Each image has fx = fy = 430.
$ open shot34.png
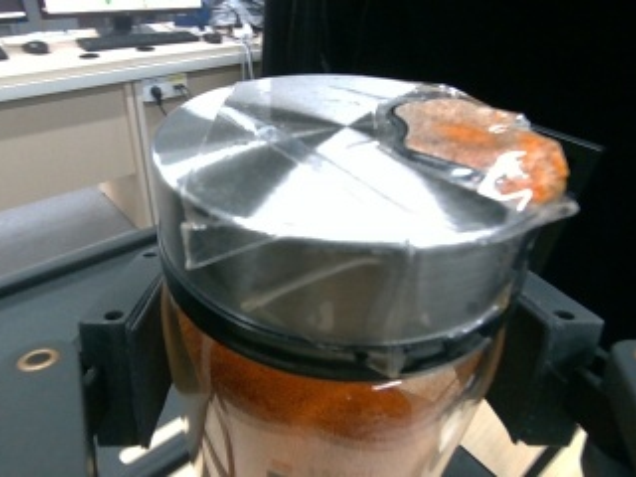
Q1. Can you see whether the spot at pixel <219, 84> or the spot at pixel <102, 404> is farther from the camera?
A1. The spot at pixel <219, 84>

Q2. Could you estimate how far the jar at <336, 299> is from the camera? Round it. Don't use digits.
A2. Five centimetres

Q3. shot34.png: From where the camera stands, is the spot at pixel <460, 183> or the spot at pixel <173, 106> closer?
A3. The spot at pixel <460, 183>

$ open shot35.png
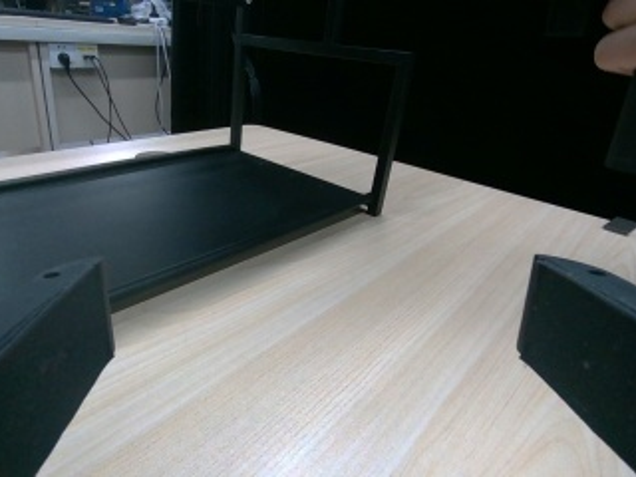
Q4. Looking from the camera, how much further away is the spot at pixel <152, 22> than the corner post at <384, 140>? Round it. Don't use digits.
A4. One hundred thirty-four centimetres

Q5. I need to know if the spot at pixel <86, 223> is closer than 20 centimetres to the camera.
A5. Nope

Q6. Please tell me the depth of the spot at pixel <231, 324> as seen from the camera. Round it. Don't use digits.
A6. Twenty-four centimetres

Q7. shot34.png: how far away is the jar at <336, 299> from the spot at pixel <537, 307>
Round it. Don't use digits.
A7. Four centimetres

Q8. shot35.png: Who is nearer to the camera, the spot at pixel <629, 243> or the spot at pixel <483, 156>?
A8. The spot at pixel <629, 243>

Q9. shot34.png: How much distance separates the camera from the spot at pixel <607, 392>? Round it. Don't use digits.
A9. Seven centimetres

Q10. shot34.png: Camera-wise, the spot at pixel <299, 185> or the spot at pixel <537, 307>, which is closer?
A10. The spot at pixel <299, 185>

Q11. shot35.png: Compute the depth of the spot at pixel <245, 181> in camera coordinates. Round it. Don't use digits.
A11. Forty-two centimetres

